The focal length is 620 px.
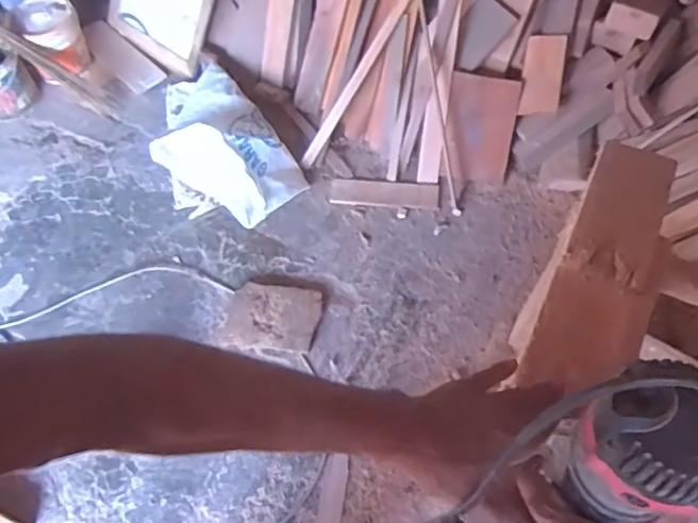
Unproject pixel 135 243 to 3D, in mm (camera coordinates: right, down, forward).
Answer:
(-574, -47, 1656)

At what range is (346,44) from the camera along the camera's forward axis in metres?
1.749

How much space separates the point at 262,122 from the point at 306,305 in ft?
1.831

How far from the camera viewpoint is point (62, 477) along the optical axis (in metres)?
1.368

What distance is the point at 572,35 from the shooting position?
1.704 metres

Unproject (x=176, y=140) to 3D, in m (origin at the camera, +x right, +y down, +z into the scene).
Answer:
(-0.476, -0.333, 1.695)

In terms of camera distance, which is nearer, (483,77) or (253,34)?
(483,77)

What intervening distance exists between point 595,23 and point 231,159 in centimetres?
106.1

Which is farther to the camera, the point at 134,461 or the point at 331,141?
the point at 331,141

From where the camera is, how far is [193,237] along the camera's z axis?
5.501 ft

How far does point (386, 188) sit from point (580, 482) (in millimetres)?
1410

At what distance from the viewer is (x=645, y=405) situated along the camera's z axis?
32.0 cm

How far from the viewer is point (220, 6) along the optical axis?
1930 millimetres

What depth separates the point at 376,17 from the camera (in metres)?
1.685

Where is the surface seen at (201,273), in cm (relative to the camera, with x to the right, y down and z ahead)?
(-39.3, 3.3, 164.3)

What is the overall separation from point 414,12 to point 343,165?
18.32 inches

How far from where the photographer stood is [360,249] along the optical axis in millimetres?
1667

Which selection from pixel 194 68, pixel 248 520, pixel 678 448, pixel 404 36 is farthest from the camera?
pixel 194 68

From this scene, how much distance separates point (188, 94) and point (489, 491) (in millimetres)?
1656

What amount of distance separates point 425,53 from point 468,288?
2.194ft

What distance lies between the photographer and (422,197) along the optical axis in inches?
68.75

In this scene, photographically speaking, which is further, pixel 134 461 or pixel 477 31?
pixel 477 31

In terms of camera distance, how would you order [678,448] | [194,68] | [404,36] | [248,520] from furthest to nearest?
[194,68]
[404,36]
[248,520]
[678,448]
